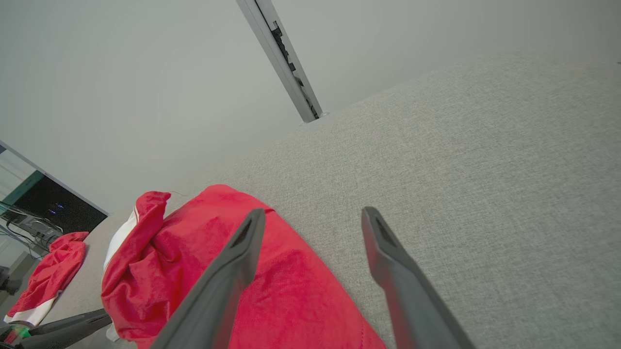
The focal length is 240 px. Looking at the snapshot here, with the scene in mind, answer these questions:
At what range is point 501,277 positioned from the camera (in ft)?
0.49

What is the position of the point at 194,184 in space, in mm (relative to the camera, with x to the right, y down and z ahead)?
(-227, -17, 471)

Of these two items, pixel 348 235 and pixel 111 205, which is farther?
pixel 111 205

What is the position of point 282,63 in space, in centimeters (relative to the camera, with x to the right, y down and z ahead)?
(-7.2, -34.4, 63.2)

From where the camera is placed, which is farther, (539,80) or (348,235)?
(539,80)

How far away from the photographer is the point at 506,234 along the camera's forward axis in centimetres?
16.5

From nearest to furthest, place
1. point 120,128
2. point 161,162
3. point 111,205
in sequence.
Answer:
point 120,128 → point 161,162 → point 111,205

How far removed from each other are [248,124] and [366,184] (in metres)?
0.59

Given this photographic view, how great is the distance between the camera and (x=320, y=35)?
58.6 centimetres

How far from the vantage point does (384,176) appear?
0.25 m

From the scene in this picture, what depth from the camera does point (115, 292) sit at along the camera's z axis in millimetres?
226

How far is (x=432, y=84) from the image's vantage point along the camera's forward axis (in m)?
0.35

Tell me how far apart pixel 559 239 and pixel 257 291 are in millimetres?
223

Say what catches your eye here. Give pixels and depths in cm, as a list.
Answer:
- garment (193,252): 25.2 cm

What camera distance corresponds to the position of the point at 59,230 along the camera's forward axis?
1503mm

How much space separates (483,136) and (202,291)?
27.3cm

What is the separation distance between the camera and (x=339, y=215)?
241 millimetres

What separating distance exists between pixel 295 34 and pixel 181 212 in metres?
0.52
